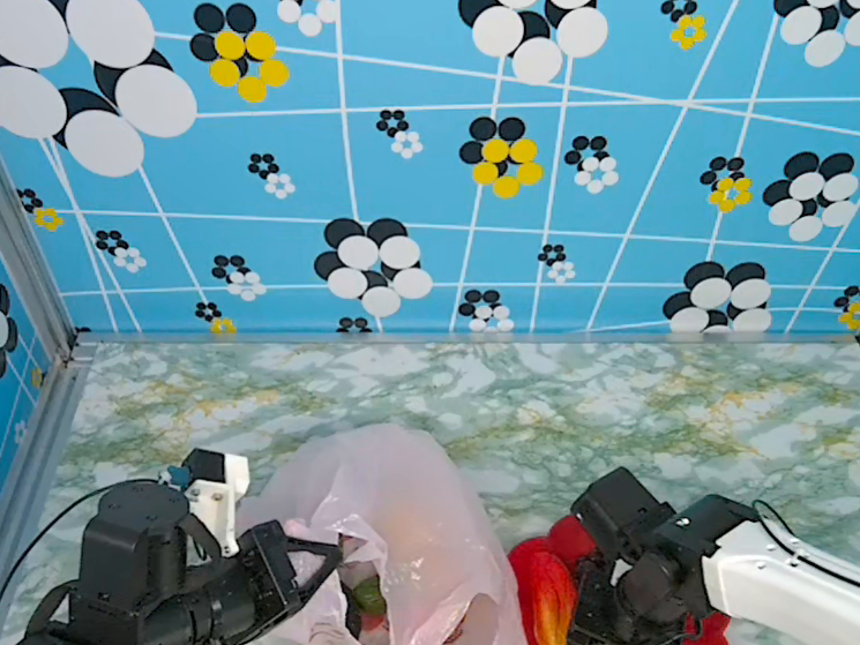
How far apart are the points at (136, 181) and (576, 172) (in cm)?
55.5
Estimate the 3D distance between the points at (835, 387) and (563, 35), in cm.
60.7
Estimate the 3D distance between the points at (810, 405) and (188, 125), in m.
0.882
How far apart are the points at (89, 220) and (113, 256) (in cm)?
6.3
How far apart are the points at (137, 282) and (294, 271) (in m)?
0.220
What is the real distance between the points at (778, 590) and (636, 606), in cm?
17.5
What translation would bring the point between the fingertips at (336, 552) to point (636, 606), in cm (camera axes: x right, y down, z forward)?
25.6, 5.0, 2.0
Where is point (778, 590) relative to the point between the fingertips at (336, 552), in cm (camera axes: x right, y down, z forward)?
30.9, 0.3, -14.1
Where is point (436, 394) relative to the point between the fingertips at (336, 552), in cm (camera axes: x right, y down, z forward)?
9.5, -14.3, 45.8
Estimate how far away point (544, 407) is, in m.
1.151
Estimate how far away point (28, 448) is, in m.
1.166
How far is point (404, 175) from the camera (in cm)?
107.0
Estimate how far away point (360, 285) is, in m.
1.210
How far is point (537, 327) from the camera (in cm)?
127.3
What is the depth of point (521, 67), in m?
0.959
